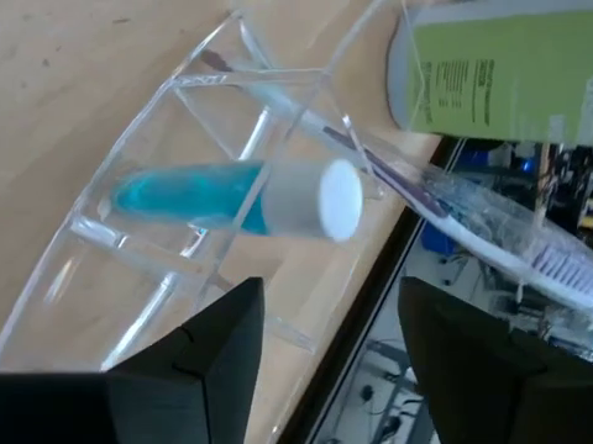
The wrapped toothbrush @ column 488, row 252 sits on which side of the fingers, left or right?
right

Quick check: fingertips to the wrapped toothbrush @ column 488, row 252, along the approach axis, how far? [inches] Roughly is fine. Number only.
2

